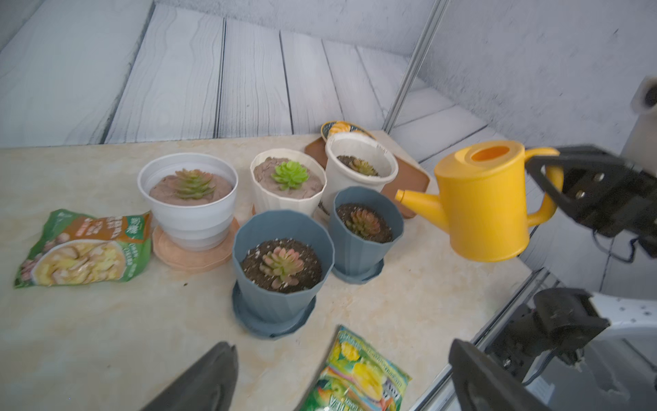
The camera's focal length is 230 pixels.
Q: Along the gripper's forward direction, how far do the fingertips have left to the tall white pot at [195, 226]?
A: about 23.6 cm
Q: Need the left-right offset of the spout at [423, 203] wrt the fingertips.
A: right 11.7 cm
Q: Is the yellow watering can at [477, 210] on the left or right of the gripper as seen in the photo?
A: right
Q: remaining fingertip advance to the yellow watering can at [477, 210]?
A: about 18.0 cm
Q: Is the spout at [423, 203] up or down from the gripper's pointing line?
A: down
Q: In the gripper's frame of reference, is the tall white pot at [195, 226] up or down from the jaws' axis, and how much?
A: down 7.6 cm
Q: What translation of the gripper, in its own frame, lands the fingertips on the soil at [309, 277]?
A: left 4.1 cm, down 14.4 cm, forward 20.8 cm
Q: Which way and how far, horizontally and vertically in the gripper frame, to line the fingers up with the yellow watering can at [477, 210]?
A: right 16.5 cm, down 2.6 cm
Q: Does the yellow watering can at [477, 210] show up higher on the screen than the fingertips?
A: yes
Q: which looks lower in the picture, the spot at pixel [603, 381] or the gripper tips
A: the spot at pixel [603, 381]
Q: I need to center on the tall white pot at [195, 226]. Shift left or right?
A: left
